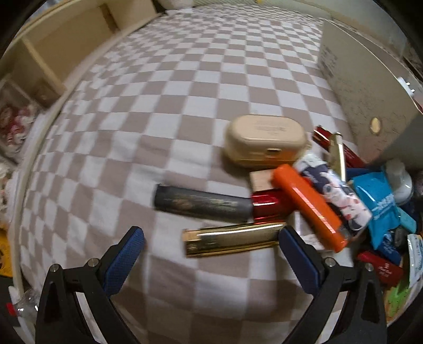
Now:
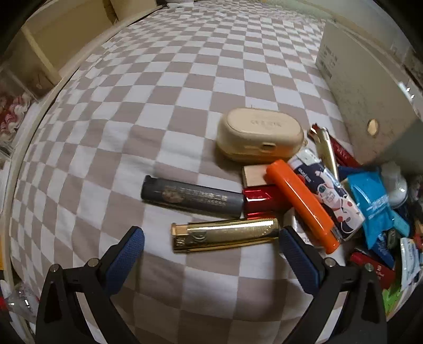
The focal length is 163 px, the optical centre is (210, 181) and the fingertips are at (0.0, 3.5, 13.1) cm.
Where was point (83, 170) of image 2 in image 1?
[94, 180]
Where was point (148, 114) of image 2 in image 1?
[155, 124]
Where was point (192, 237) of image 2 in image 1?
[203, 242]
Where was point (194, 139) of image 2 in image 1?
[202, 147]
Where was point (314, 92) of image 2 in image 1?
[317, 93]
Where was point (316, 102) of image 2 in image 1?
[319, 103]
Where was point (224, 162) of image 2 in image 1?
[231, 168]
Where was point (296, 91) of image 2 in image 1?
[298, 93]
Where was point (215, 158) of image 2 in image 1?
[222, 164]
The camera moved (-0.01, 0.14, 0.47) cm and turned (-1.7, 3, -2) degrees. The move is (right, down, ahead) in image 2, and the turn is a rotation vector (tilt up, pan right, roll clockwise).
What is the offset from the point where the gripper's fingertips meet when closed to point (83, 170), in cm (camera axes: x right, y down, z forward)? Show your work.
Match in image 1: (94, 180)
Lens distortion: too large to triangulate
Estimated depth ~ 14.5 cm
Right of the camera ~ -14.5 cm
Down from the camera ~ -1.2 cm
From the fingertips = (right, down, depth) - fingertips = (-14.5, -1.2, 14.5) - (0.0, 3.5, 13.1) = (-14.5, -4.7, 1.4) cm
Would closing now pinch that exact spot? no
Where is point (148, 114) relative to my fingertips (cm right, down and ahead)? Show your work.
Match in image 1: (155, 124)
Lens distortion: too large to triangulate
Estimated depth ~ 16.9 cm
Right of the camera ~ -7.3 cm
Down from the camera ~ -7.8 cm
From the fingertips = (right, down, depth) - fingertips = (-7.3, -7.8, 16.9) - (0.0, 3.5, 13.1) = (-7.3, -11.3, 3.8) cm
Would closing now pinch that exact spot? no
